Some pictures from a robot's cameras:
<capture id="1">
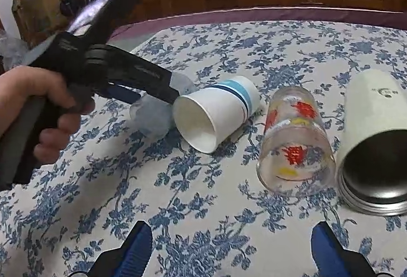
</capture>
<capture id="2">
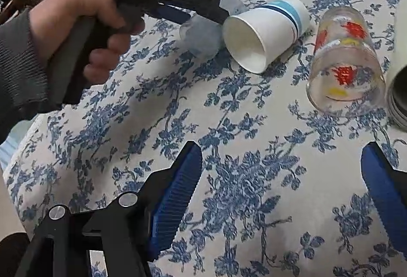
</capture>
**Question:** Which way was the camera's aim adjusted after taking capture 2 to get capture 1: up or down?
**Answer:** up

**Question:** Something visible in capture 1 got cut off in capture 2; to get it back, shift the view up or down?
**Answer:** up

